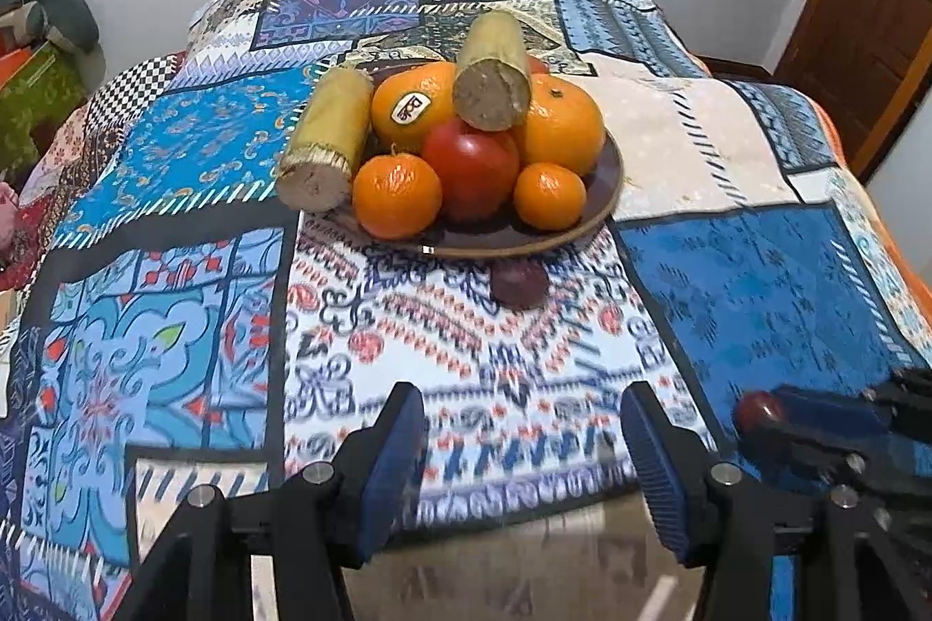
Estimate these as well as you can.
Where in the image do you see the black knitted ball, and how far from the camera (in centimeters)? I don't see a black knitted ball.
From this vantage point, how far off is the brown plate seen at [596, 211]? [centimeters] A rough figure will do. 21 centimetres
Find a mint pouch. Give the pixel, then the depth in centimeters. I'd need a view that shows the mint pouch, and this one doesn't.
